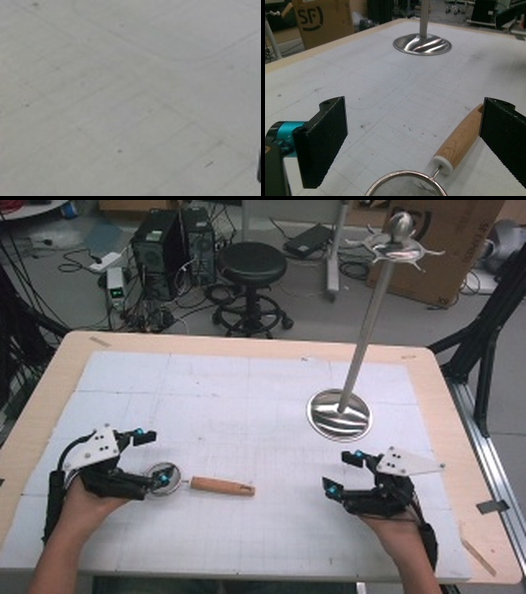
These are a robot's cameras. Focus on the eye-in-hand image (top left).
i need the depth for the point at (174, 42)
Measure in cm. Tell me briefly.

The depth is 29.4 centimeters.

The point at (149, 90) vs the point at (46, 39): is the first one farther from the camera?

No

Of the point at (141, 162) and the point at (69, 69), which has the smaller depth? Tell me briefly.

That's the point at (141, 162).

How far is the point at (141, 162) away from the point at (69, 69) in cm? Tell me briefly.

~9.7 centimeters

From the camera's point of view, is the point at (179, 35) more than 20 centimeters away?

Yes

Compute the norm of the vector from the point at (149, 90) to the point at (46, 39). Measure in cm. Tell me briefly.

Straight line: 10.1 centimeters.

